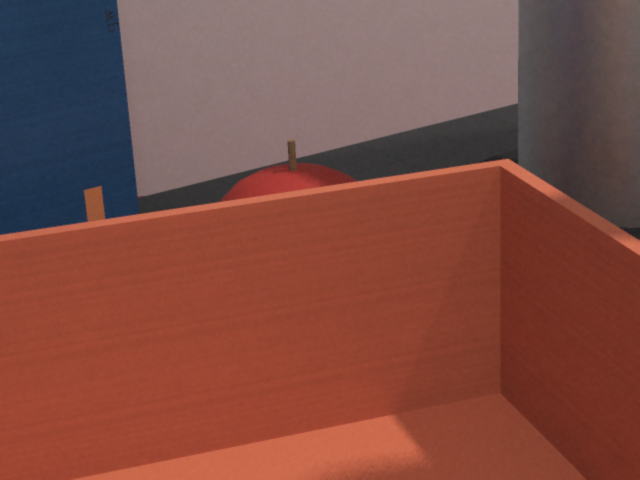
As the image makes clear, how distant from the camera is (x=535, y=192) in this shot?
1.141ft

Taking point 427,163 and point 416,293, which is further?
point 427,163

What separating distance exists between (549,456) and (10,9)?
18.8 cm

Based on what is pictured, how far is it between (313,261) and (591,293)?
78 mm

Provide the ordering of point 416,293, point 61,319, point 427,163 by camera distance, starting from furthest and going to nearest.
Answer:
1. point 427,163
2. point 416,293
3. point 61,319

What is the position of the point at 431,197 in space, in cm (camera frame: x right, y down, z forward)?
(3.1, -1.2, 36.4)

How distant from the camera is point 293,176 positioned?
16.67 inches

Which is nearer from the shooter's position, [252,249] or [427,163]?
[252,249]

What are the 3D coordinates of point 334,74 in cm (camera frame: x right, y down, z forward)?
(3.5, -40.5, 317.8)

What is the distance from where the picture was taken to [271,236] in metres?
0.353

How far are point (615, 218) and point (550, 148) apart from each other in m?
0.032

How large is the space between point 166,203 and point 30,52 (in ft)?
0.779

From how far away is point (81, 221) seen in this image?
0.370 metres

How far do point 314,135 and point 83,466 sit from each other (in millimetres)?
2895

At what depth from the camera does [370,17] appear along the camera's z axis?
3.127m

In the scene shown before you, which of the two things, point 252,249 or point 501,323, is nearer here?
point 252,249

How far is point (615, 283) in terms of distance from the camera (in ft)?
1.027

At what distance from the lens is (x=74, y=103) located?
35.9 cm

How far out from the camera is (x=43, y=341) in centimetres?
34.2

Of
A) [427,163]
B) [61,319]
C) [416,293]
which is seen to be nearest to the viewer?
[61,319]

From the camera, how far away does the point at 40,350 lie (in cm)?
34.3

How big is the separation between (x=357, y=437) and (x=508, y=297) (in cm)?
5.9

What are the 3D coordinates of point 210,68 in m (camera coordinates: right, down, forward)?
(-0.267, -0.419, 3.175)
